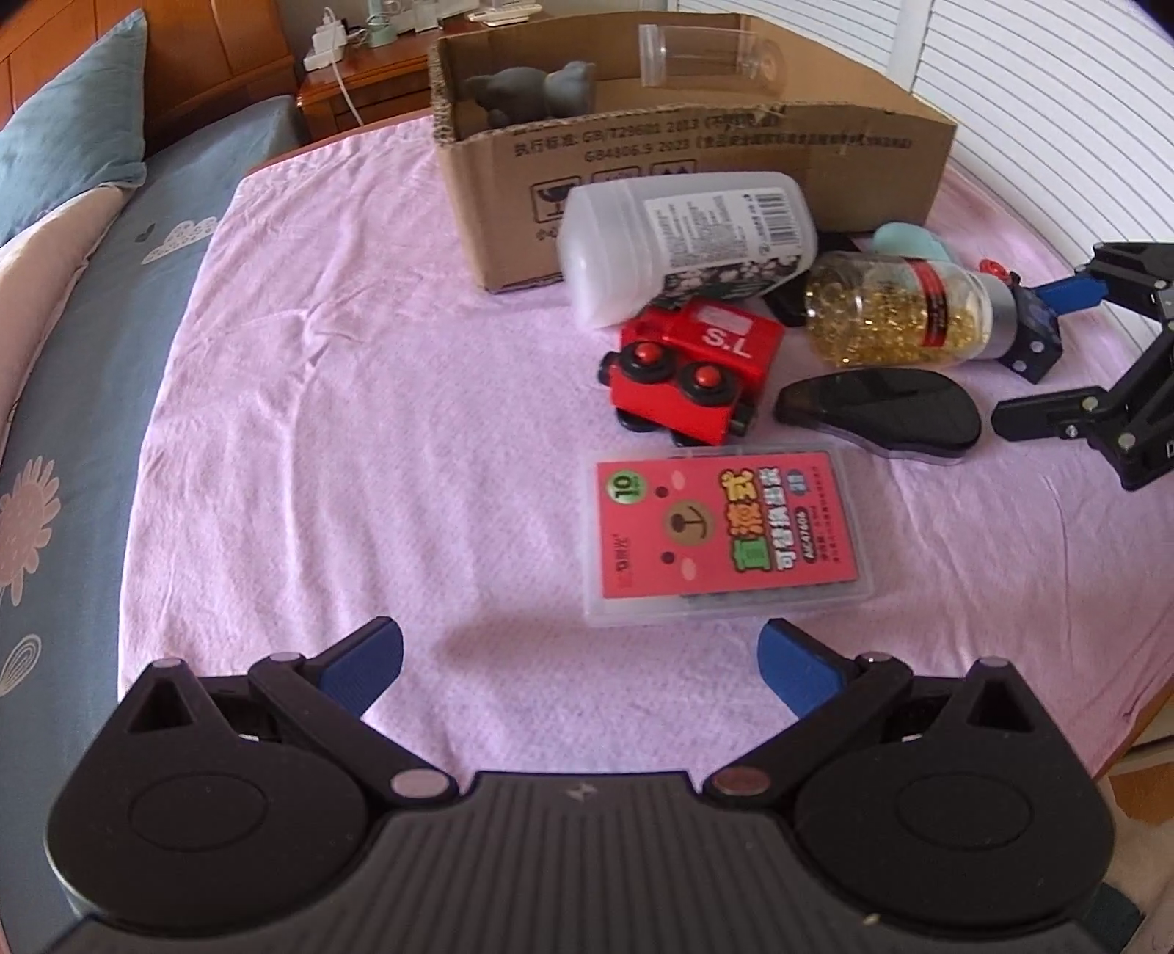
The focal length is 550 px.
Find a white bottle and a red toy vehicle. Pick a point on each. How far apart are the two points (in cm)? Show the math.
White bottle: pixel (727, 236), depth ≈ 15.9 cm
Red toy vehicle: pixel (690, 372), depth ≈ 16.3 cm
Gap across the image ≈ 4.8 cm
Depth gap = 16.3 − 15.9 = 0.4 cm
Distance = √(gap across the image² + depth gap²) = √(4.8² + 0.4²) = 4.8 cm
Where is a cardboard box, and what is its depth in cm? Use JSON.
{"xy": [866, 150], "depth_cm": 18.7}
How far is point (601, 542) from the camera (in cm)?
15.6
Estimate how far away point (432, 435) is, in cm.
19.1
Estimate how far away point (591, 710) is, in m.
0.142
